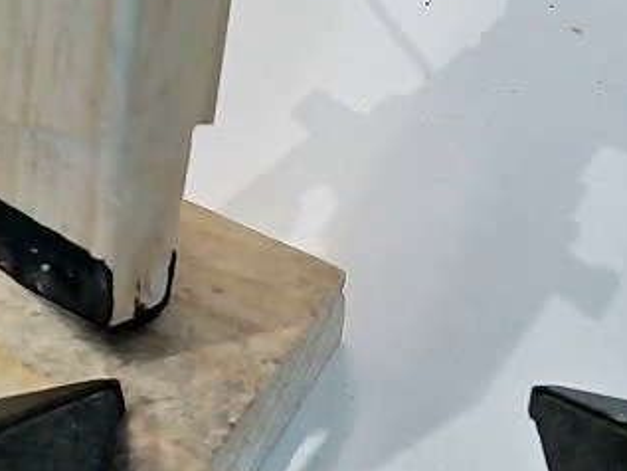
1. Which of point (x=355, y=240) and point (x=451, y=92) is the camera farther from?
Point (x=451, y=92), it's more distant.
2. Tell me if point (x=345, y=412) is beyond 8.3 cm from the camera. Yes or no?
Yes.
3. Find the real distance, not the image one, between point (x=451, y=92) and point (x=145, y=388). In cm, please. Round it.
Around 15 cm.
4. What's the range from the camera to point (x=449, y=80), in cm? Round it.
Estimated at 21 cm.
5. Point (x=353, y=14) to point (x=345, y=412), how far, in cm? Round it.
The distance is about 16 cm.
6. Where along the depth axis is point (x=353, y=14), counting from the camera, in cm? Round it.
It's roughly 24 cm from the lens.
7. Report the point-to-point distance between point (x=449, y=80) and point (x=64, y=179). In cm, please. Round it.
Estimated: 15 cm.
